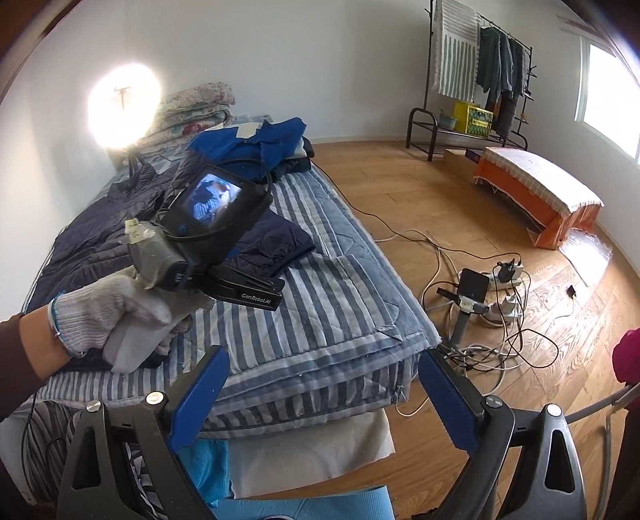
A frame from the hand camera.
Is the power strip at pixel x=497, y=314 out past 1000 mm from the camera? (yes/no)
no
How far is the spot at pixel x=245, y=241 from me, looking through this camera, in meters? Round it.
The spot at pixel x=245, y=241 lies at roughly 0.36 m from the camera.
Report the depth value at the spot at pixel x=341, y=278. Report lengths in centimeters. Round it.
The spot at pixel x=341, y=278 appears at a camera distance of 34 cm.
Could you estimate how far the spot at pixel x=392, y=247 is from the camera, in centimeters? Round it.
The z-distance from the camera to the spot at pixel x=392, y=247 is 89 cm.
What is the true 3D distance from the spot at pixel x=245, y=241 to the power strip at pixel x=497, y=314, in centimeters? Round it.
The spot at pixel x=245, y=241 and the power strip at pixel x=497, y=314 are 73 cm apart.
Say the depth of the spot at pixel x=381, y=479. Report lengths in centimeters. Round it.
The estimated depth of the spot at pixel x=381, y=479 from the camera is 36 cm.
